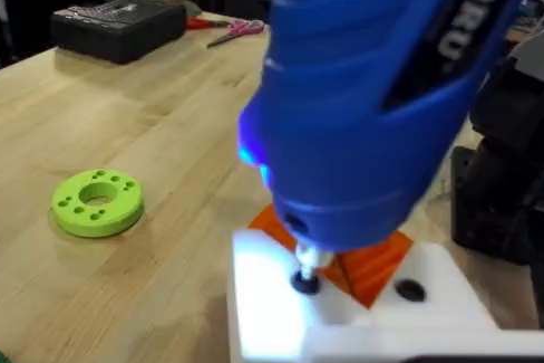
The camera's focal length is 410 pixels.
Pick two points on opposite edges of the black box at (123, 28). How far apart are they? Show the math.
True size ≈ 26.8 cm
Edge pixels: (58, 45), (186, 12)
Apparent size = √((186 - 58)² + (45 - 12)²) = 132 px
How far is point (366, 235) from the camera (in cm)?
12.4
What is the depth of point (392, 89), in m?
0.092
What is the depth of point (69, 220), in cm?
37.6
